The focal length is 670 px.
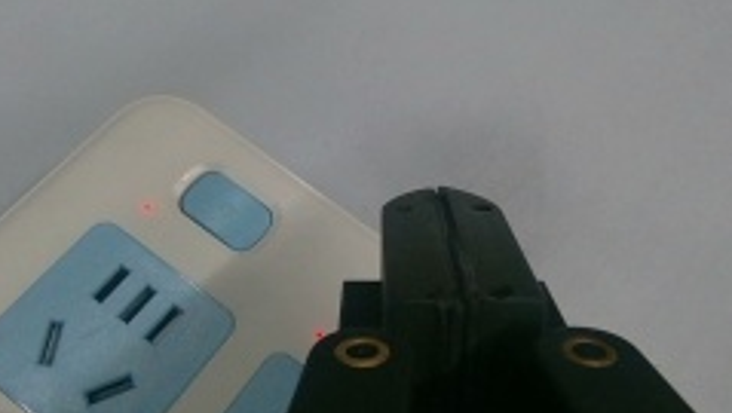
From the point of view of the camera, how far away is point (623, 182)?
0.19 meters

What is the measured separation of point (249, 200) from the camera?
0.14m

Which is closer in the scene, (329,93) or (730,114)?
(329,93)

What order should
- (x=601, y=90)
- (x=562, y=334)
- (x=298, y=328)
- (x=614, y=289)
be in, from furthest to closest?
1. (x=601, y=90)
2. (x=614, y=289)
3. (x=298, y=328)
4. (x=562, y=334)

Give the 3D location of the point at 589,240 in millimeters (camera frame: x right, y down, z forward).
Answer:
(61, 9, 181)

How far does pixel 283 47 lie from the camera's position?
0.19m

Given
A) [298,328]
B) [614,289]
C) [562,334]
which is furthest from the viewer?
[614,289]

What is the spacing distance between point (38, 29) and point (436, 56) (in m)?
0.11

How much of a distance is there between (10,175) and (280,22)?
84mm

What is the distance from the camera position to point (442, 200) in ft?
0.37

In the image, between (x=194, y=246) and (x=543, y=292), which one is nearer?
(x=543, y=292)

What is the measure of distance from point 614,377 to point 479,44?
152 millimetres

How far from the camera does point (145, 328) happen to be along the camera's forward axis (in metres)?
0.12

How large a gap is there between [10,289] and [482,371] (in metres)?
0.09

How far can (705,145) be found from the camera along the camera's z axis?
20.2 centimetres

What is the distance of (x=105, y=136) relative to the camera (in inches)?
5.39

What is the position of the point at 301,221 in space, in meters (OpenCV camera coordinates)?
(-0.013, 0.003, 0.138)

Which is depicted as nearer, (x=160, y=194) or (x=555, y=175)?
(x=160, y=194)

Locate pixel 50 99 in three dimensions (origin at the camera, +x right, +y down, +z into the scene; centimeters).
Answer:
(-8.2, -2.8, 17.1)

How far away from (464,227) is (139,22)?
5.15 inches

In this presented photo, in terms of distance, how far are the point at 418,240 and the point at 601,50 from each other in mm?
147

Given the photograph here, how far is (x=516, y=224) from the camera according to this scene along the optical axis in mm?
179

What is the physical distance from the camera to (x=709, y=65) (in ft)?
0.71
